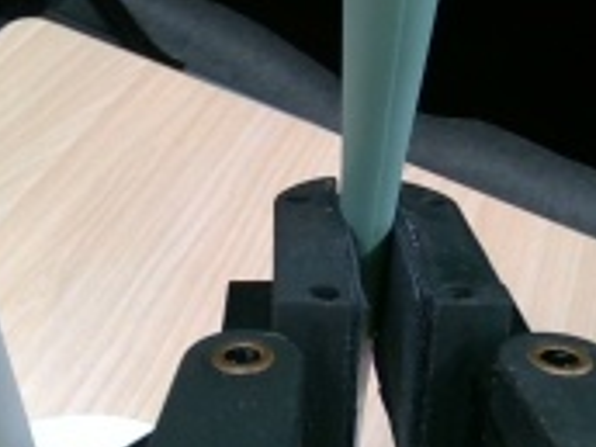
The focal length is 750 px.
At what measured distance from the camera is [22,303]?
463 millimetres

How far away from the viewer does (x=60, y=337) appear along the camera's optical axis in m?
0.452

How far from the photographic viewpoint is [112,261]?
49.3cm

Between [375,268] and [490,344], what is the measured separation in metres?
0.026

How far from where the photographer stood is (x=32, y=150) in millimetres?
546

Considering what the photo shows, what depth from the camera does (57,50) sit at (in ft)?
2.033

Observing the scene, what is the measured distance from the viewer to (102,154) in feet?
1.816

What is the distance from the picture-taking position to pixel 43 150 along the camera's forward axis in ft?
1.795

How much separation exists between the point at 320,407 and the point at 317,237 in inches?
0.89

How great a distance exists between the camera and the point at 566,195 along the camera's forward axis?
143.1 centimetres

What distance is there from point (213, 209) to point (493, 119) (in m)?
1.021

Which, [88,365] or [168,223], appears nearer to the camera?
[88,365]

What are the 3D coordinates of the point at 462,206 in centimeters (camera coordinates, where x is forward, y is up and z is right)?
(57.4, 1.3, 12.6)

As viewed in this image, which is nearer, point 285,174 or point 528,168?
point 285,174

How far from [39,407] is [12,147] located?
0.687 feet

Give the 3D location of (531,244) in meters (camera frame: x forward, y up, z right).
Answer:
(0.558, -0.016, 0.175)

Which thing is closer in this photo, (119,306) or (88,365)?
(88,365)
